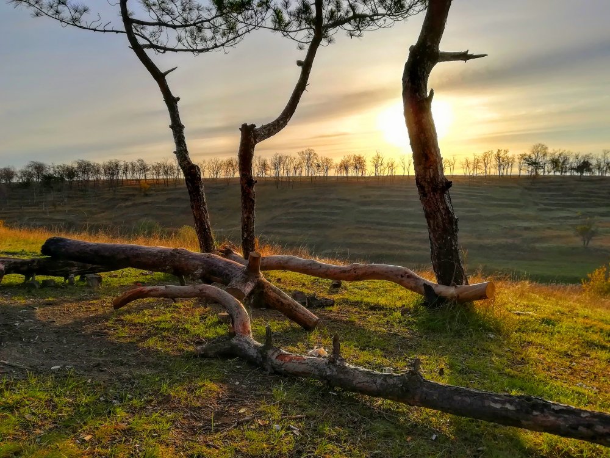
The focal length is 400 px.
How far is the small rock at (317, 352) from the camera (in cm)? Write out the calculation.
Edge pixels: (307, 353), (327, 354)
Actual size ~ 20.4 cm
Size in the image = sqrt((327 - 307)**2 + (354 - 353)**2) = 20 px
Distance from the camera = focal length * actual size / size in the image = 400 * 20.4 / 20 = 408.0 cm
